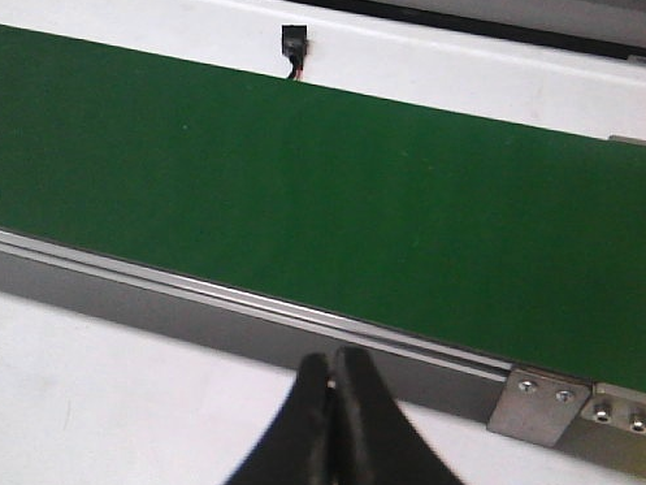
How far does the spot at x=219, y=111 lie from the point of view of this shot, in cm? 37.4 centimetres.
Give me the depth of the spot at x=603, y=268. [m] 0.303 metres.
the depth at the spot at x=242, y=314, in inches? 12.3 inches.
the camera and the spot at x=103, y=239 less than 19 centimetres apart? No.
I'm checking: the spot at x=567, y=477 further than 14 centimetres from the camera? Yes.
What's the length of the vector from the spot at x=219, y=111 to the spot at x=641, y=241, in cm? 23.7 centimetres.
